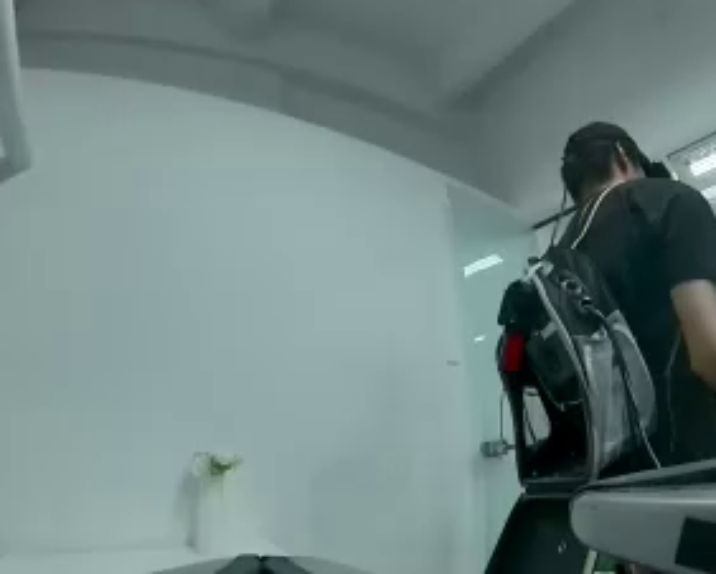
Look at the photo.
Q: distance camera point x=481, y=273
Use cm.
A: Maybe 219.2 cm.
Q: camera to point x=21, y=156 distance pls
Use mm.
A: Estimated at 992 mm.
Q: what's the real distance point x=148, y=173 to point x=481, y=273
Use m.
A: ~1.730 m
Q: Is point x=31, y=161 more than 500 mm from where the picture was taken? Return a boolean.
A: true
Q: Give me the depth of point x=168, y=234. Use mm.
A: I'd say 1244 mm.
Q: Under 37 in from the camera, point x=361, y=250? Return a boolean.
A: false
